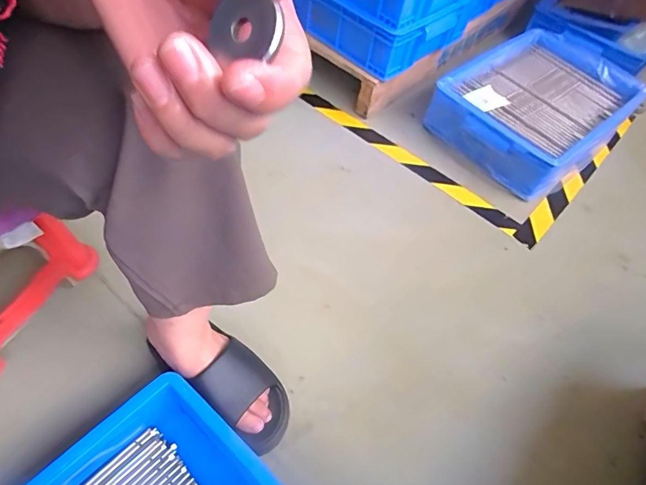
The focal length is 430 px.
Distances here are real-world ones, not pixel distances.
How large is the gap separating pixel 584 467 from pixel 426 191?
1.840ft

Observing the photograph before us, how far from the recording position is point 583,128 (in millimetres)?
996

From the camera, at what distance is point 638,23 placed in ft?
3.87

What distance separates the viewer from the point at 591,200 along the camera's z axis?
3.332ft

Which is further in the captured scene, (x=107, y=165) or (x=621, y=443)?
(x=621, y=443)

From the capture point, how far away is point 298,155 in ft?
3.10

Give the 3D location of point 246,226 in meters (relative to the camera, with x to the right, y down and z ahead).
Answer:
(-0.070, -0.014, 0.388)

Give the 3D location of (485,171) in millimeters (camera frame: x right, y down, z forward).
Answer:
(351, -151, 977)

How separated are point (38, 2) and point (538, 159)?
2.833 ft

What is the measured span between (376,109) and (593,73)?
532 millimetres

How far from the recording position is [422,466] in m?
0.62

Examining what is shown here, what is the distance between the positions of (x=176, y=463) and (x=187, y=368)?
13.0 centimetres

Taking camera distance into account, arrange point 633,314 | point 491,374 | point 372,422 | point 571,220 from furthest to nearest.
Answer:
point 571,220 → point 633,314 → point 491,374 → point 372,422

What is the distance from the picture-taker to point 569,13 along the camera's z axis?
1258mm

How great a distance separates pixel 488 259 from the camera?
84.5cm

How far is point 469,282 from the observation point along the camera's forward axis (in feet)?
2.68

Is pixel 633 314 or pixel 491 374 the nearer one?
pixel 491 374

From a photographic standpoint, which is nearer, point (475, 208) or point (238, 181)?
point (238, 181)

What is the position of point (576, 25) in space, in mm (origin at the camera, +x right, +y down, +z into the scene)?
(674, -576, 1239)

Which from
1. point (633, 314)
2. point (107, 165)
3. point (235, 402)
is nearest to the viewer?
point (107, 165)

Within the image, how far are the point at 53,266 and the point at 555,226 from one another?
971 mm

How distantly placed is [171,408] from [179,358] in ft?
0.32

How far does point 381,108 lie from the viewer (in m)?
1.08
